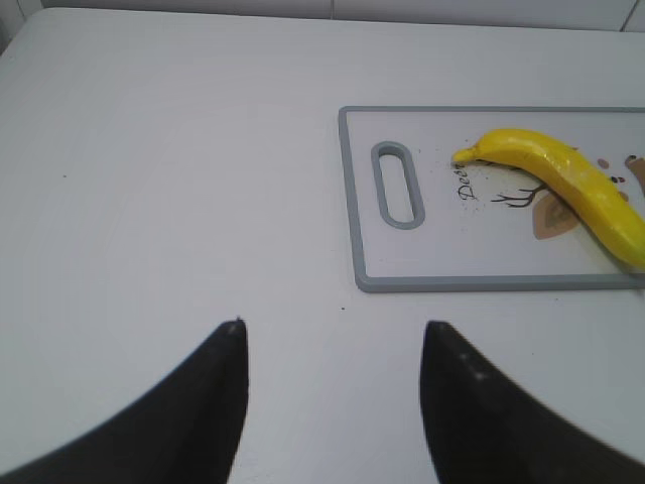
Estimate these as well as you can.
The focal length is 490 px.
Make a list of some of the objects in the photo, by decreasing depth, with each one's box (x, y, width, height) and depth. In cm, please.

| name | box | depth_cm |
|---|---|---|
| gray cutting board | [340, 107, 305, 185] | 43.3 |
| yellow banana | [453, 129, 192, 139] | 42.6 |

